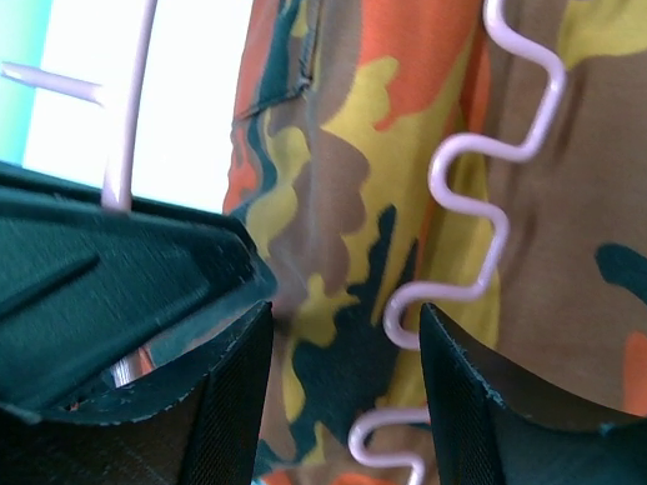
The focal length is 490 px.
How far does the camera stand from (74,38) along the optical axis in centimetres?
55.6

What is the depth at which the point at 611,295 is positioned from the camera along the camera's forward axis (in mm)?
148

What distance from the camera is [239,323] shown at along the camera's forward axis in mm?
129

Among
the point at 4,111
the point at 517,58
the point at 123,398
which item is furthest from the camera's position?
the point at 4,111

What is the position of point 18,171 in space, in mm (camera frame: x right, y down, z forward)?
(-79, -18, 131)

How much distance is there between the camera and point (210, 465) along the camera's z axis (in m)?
0.08

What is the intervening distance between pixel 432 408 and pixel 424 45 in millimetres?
102

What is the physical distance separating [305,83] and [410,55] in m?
0.04

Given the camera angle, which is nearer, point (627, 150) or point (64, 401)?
point (64, 401)

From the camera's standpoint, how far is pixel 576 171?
0.513 ft

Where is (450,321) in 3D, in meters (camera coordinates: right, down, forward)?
(0.034, 0.021, 0.128)

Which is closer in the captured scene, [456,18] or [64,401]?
[64,401]

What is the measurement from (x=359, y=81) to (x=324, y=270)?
56 millimetres

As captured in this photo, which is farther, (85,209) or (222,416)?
(85,209)

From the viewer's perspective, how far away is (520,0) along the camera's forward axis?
0.561ft

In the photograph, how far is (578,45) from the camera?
15.6cm

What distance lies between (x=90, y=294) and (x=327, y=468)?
129 mm

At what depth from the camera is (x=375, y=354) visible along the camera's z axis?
16.2 cm

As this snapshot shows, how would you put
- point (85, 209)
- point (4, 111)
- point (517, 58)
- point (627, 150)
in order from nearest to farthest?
point (85, 209) → point (627, 150) → point (517, 58) → point (4, 111)

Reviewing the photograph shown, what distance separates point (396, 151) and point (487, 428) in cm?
9.2

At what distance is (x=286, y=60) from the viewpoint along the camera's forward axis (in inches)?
6.90

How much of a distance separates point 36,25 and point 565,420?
758 mm

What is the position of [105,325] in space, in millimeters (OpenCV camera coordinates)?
(-51, 20, 117)
